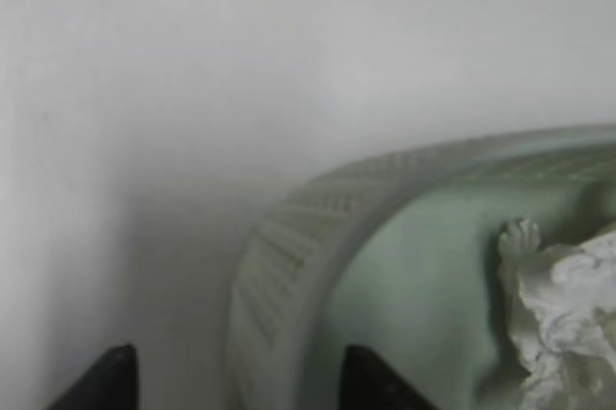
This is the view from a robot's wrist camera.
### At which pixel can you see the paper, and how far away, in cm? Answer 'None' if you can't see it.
(566, 338), 16 centimeters

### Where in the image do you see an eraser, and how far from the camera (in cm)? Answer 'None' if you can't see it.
None

